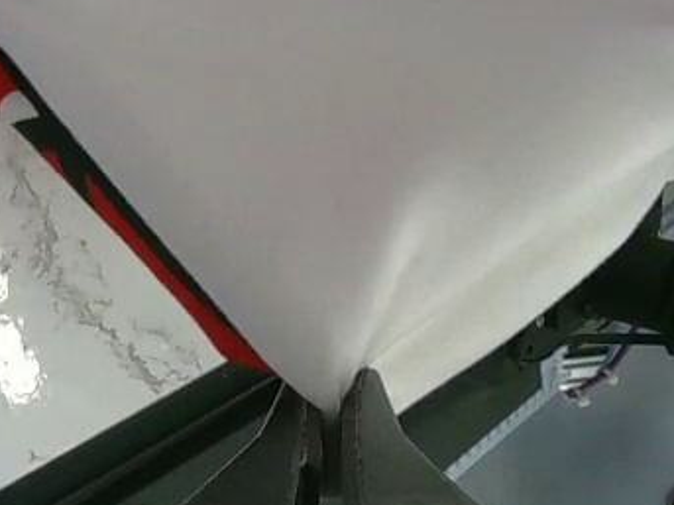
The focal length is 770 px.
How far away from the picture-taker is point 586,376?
588 millimetres

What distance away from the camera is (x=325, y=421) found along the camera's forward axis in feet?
0.373

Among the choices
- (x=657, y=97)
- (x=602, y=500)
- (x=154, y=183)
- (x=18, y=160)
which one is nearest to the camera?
(x=154, y=183)

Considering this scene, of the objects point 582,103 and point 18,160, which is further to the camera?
point 18,160

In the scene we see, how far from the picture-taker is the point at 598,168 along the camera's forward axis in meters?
0.181

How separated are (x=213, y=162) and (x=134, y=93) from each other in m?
0.028

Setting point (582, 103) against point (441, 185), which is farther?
point (582, 103)

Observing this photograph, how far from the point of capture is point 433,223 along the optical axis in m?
0.150

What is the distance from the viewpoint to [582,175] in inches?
6.98

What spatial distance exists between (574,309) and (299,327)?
42.4cm

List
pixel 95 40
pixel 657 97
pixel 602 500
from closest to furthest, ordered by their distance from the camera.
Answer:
pixel 95 40, pixel 657 97, pixel 602 500

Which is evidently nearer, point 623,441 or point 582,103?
point 582,103

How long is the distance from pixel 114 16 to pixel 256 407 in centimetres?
21.8

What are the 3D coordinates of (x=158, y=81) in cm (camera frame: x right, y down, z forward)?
(-3.8, -3.7, 16.7)

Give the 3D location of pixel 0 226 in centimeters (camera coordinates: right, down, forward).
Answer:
(-11.2, -0.8, 25.6)

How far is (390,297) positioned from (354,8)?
3.55 inches

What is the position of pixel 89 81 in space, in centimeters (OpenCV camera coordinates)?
(-5.3, -3.7, 16.7)

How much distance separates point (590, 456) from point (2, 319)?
1.698 ft

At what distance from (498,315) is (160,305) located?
0.557ft

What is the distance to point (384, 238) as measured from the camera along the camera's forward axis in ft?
0.468

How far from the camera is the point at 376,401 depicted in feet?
0.388

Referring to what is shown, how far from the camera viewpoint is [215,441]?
34.3 cm

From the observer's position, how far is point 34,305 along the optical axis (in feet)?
0.886
